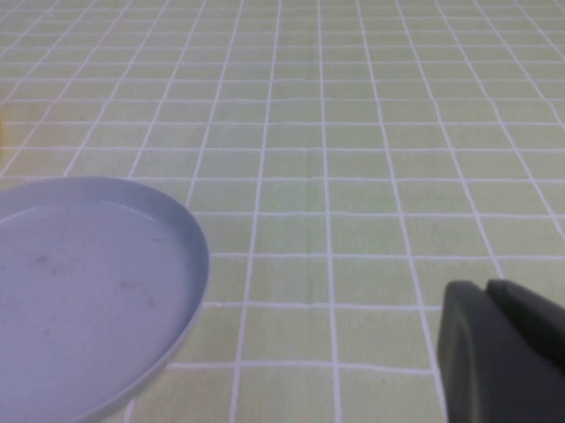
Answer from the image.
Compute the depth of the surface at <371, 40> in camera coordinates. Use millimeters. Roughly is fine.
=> 614mm
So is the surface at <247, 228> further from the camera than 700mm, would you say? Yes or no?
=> no
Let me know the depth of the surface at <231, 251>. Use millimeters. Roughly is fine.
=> 338mm
